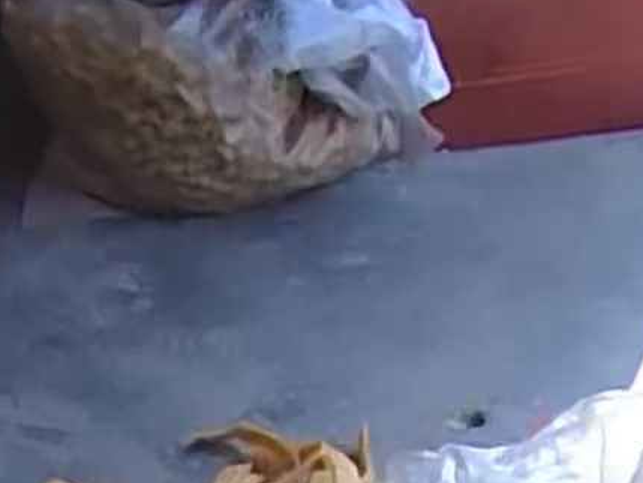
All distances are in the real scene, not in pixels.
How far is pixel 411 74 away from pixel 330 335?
12.86 inches

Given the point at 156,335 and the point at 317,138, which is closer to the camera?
the point at 156,335

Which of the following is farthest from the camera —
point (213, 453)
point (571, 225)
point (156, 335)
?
point (571, 225)

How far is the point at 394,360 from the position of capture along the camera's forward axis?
116.0cm

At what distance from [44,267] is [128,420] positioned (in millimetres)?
302

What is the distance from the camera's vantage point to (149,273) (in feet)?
4.253

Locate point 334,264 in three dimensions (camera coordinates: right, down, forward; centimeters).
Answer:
(1.5, 2.6, 132.3)

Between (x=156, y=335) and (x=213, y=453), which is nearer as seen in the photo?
(x=213, y=453)

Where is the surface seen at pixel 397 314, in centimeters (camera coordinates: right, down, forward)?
(8.1, 7.8, 125.3)

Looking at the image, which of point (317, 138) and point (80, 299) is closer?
point (80, 299)

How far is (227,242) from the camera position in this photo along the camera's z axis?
1.352 meters

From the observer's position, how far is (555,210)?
4.378ft

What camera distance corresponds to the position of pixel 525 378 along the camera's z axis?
1.088 meters

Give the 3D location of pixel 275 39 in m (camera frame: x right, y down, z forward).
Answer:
(-0.053, -0.232, 1.328)

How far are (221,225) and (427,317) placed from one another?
284 mm

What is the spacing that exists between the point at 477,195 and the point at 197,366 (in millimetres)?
378

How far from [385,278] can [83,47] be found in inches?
17.70

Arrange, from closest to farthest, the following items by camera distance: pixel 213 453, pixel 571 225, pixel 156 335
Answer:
pixel 213 453, pixel 156 335, pixel 571 225

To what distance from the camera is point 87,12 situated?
1.360 meters

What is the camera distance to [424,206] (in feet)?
4.354

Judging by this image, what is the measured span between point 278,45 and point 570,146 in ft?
1.446

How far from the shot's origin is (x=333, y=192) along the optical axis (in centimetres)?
143.7

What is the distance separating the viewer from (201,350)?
1.162 metres
